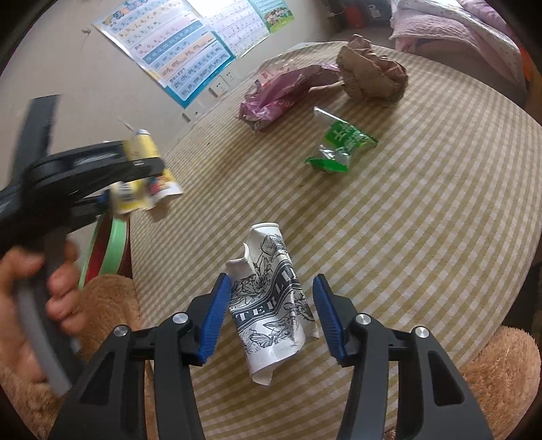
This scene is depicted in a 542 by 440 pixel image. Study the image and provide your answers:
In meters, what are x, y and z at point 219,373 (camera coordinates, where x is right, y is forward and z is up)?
(-0.041, 0.131, -0.115)

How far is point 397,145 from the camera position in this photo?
139 millimetres

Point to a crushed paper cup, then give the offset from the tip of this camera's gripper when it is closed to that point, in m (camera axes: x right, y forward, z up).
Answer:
(271,305), offset (-0.001, -0.019, -0.006)

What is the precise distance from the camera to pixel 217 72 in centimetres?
69.3

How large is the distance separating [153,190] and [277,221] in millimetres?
111

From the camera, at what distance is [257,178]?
0.641 ft

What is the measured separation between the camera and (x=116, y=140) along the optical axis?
49.2 cm

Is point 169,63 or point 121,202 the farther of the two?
point 169,63

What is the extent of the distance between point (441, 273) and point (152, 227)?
32.1 centimetres

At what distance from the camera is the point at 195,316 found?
8.0 cm

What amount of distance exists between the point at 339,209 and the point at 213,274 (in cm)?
11.8

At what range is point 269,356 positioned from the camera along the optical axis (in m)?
0.093

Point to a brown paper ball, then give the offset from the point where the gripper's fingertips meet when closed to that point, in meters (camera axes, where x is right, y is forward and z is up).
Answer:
[373, 78], offset (0.090, 0.004, 0.170)

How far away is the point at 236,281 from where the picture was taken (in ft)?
0.408

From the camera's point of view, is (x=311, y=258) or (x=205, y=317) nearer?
(x=205, y=317)

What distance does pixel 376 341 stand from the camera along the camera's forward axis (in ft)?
0.198

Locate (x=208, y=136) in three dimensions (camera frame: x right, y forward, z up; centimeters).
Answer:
(-9.8, 29.3, 14.4)

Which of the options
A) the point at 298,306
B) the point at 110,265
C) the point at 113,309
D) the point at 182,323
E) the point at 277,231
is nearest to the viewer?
the point at 182,323

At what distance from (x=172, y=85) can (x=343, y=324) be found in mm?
854
